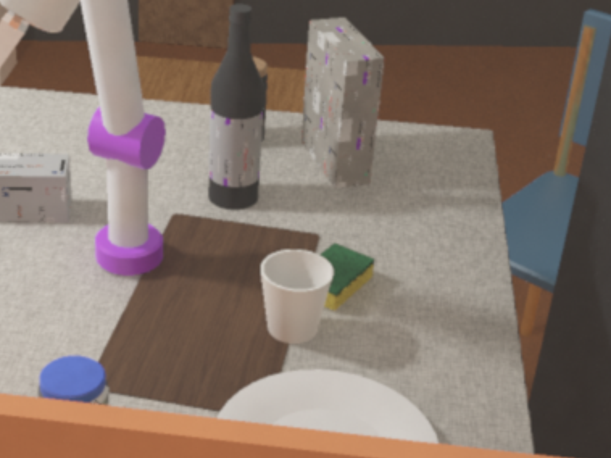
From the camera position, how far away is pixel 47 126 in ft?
6.115

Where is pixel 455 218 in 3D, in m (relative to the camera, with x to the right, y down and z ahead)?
(0.221, -0.016, 1.704)

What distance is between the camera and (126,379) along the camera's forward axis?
134.2cm

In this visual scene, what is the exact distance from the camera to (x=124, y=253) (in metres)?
1.501

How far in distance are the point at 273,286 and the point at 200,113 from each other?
639 millimetres

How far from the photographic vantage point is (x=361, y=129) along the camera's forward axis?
67.40 inches

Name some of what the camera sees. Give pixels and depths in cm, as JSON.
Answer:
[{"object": "box", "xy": [340, 102], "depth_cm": 168.2}, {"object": "bottle", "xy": [236, 120], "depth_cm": 160.2}, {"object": "cup", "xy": [292, 305], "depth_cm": 138.0}]

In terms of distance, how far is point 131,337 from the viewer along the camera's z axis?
1409 millimetres

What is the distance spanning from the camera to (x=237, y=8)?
61.00 inches

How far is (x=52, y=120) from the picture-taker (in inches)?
74.17

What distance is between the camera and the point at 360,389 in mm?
1337

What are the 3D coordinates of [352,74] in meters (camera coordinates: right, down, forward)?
(0.067, -0.223, 1.655)
